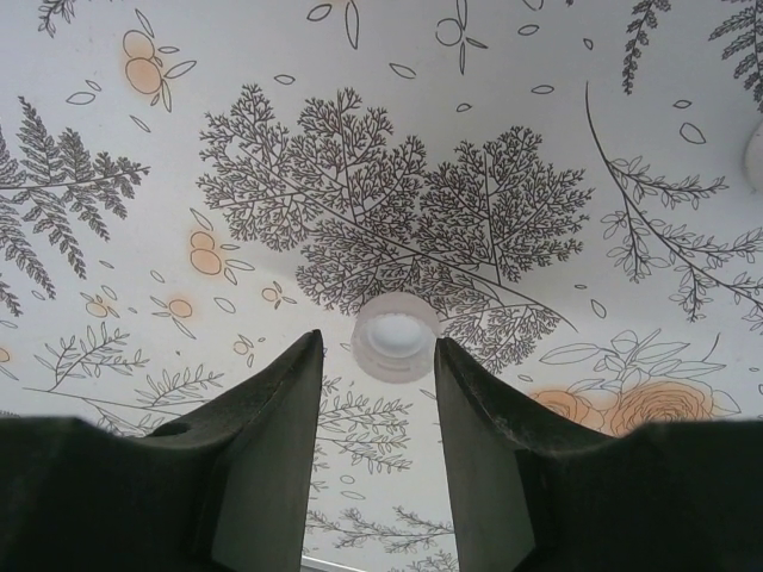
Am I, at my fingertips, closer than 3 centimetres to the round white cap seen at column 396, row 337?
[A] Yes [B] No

[A] Yes

